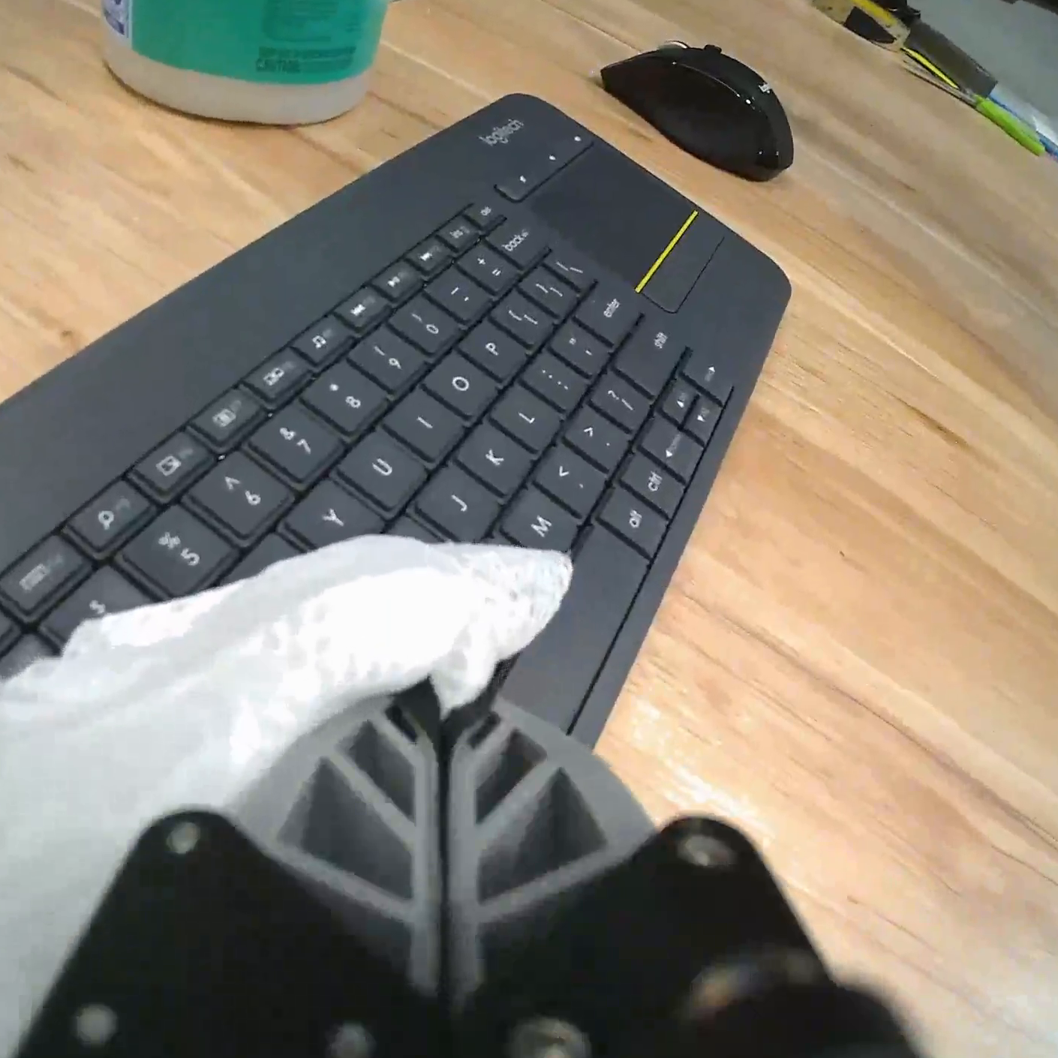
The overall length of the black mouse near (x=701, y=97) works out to 9.4 cm.
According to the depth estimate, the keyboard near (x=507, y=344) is 19.8 cm from the camera.
